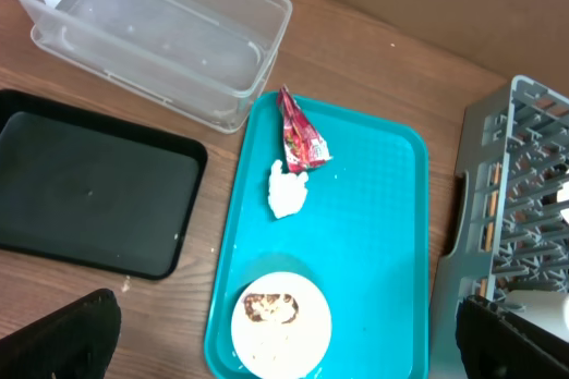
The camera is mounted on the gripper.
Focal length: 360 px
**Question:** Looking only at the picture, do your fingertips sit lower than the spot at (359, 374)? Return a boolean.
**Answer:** False.

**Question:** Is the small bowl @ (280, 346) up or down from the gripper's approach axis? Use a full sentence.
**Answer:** In the tool frame, pointing straight at the small bowl @ (280, 346) requires the gripper to move down.

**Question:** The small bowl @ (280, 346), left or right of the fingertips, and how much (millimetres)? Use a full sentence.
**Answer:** The left/right displacement of the small bowl @ (280, 346) relative to the tool tip is 11 mm left.

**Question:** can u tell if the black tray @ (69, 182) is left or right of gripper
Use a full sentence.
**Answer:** Measured against the claw, the black tray lies left.

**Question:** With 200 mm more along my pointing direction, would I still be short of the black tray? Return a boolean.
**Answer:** True

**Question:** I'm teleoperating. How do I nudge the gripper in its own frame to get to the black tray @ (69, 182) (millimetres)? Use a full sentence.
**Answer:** In the gripper's frame, the offset from the fingertips to the black tray @ (69, 182) is 280 mm left, 122 mm down and 330 mm forward.

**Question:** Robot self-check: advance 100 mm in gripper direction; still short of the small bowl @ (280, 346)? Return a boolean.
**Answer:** True

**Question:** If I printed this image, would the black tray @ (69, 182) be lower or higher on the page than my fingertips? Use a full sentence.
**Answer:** In the image, the black tray @ (69, 182) appears higher than the fingertips.

